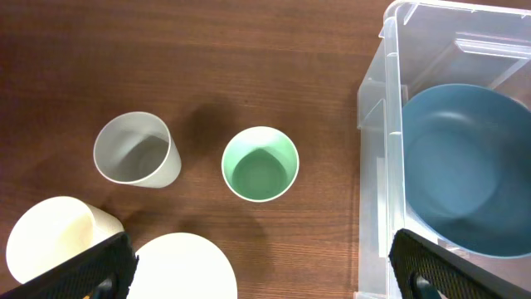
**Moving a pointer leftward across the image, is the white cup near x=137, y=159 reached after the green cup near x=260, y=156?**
yes

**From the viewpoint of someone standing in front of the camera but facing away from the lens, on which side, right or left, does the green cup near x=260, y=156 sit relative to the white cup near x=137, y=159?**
right

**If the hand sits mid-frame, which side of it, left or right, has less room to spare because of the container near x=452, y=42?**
right

